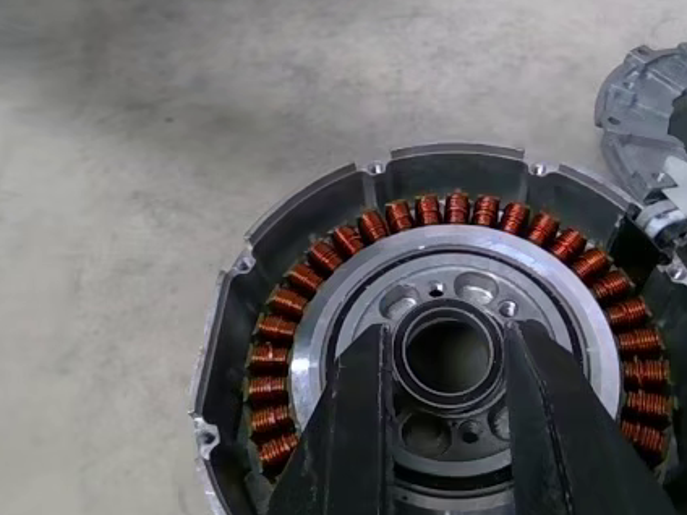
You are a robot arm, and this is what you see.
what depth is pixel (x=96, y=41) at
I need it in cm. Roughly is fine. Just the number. 20
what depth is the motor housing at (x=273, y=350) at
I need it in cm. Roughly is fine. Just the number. 11
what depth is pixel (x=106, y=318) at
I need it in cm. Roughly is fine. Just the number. 15
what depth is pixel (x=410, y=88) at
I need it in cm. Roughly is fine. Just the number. 18
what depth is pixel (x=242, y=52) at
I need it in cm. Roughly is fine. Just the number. 19
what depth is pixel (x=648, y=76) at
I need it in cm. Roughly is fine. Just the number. 15
